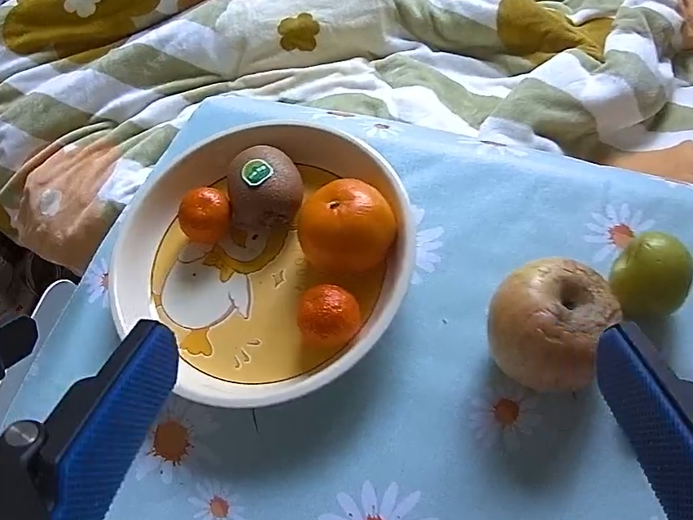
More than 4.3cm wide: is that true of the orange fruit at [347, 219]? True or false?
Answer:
true
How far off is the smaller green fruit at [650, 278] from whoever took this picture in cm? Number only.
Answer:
24.6
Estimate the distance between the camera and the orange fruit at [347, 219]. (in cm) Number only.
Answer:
27.8
